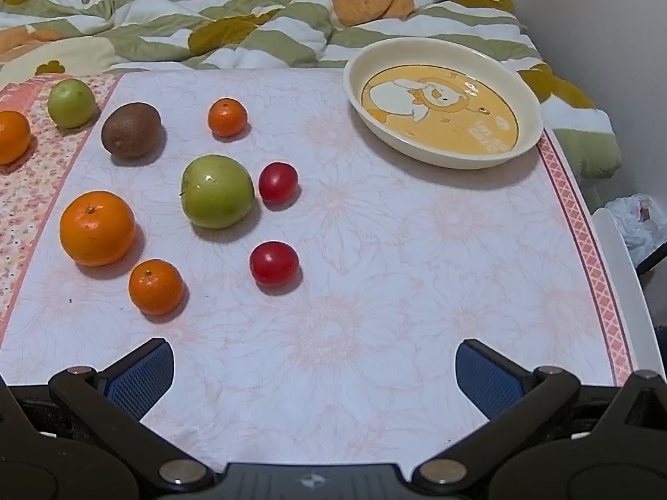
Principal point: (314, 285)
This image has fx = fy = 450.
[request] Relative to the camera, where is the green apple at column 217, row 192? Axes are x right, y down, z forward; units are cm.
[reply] [-6.6, -3.4, 30.6]
